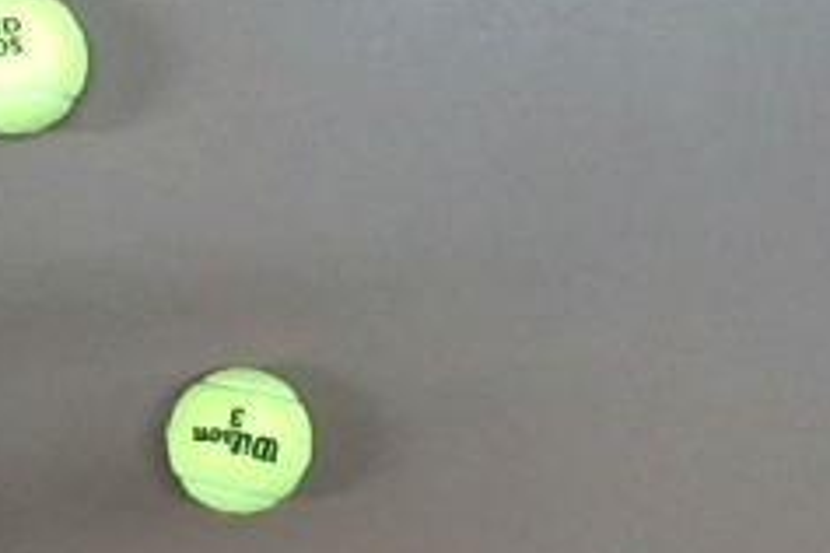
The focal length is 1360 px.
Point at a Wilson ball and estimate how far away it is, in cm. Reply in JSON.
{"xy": [236, 439], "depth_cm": 61.9}
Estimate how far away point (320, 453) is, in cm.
68.2
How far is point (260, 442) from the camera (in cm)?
61.9
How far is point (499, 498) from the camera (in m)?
0.685
